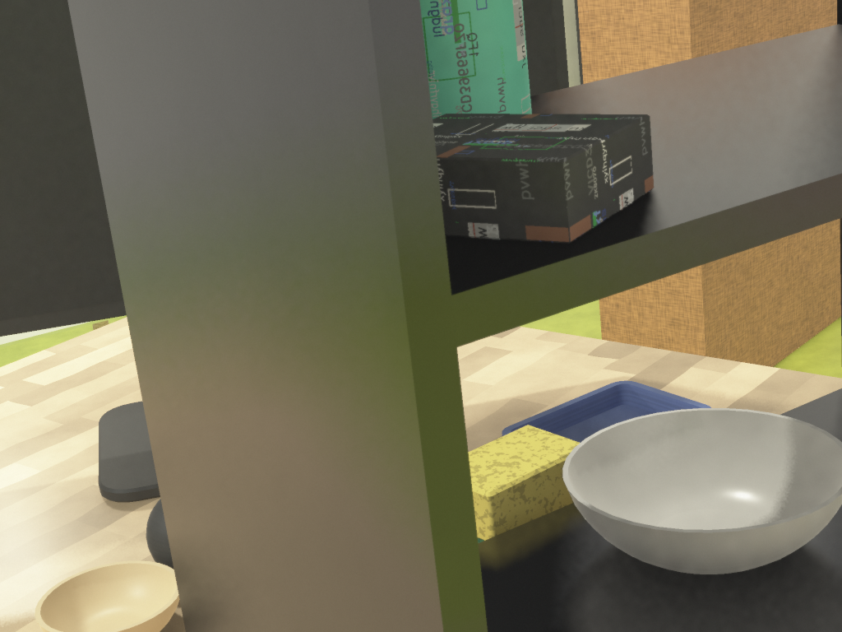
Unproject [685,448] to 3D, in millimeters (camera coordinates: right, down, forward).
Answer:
(158, 79, 830)

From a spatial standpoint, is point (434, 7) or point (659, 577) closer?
point (434, 7)

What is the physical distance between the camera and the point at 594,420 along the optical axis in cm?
98.8

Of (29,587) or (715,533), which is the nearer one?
(715,533)

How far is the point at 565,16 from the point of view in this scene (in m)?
4.02

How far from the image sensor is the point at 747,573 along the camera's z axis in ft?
2.42

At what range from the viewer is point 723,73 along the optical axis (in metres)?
0.76

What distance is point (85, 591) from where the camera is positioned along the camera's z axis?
0.80 metres

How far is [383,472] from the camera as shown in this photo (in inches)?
18.55

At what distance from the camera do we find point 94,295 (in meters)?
0.98

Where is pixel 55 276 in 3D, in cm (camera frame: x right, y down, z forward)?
(-25.6, -2.8, 97.2)

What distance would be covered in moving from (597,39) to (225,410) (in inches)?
76.76

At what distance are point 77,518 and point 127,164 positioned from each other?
0.41 meters

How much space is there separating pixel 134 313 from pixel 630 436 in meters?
0.32

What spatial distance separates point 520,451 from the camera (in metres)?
0.86

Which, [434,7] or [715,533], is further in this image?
[715,533]

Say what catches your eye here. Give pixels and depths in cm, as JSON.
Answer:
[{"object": "box", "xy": [538, 172], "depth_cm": 47.5}]

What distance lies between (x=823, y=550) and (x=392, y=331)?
40.6cm
